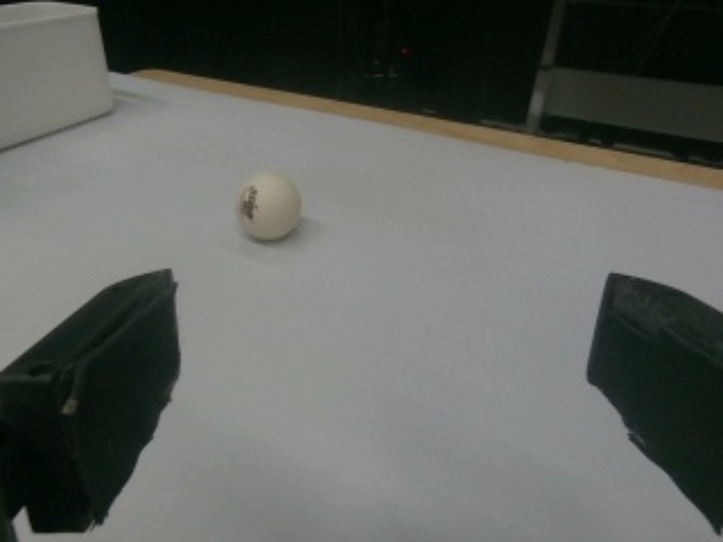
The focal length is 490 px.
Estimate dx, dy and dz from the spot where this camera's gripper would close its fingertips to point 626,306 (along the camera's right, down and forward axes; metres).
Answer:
(0.041, -0.001, -0.030)

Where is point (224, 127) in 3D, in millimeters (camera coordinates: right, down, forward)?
(-129, -136, 456)

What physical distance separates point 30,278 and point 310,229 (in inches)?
6.39

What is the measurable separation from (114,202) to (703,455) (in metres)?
0.352

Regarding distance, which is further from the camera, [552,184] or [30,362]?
[552,184]

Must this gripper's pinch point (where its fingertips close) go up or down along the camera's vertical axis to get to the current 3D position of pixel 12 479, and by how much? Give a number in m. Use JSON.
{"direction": "down", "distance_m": 0.020}

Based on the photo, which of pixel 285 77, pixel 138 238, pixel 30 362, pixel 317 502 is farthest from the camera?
pixel 285 77

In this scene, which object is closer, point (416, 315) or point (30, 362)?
point (30, 362)

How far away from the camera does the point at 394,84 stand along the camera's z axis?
190.8cm

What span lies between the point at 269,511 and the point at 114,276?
16.7 cm

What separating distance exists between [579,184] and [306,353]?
258 mm

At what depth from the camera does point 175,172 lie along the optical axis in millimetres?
373

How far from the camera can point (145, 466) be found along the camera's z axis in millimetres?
176

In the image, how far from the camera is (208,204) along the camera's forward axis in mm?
335

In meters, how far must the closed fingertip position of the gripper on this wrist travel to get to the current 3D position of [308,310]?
0.139

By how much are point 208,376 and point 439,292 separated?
0.124 meters

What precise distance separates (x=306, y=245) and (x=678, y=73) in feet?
5.434

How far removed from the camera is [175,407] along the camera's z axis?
197 millimetres

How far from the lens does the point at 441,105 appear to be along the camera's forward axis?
1.860 m

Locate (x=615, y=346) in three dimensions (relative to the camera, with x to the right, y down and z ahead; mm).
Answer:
(43, 13, 86)

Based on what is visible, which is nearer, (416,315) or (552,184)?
(416,315)

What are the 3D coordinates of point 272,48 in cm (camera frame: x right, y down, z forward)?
(-34.9, -86.7, 188.8)

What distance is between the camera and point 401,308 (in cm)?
25.1

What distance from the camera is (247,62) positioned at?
75.87 inches

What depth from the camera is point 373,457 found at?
0.599ft

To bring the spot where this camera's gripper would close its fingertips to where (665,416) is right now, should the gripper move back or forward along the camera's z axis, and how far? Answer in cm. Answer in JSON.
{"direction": "back", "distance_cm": 3.7}

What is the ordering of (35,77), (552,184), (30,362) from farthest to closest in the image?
(35,77), (552,184), (30,362)
